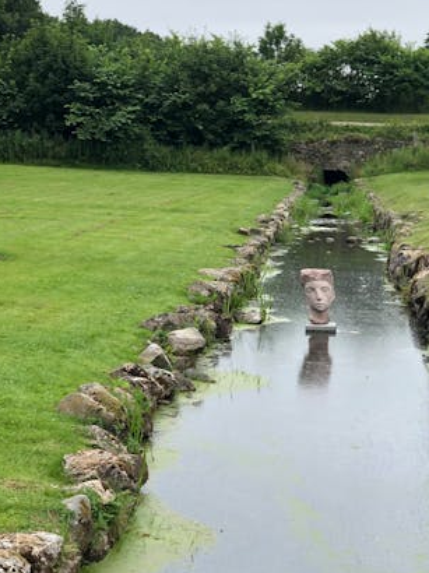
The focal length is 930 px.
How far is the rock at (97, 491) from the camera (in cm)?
778.7
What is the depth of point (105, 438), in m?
9.03
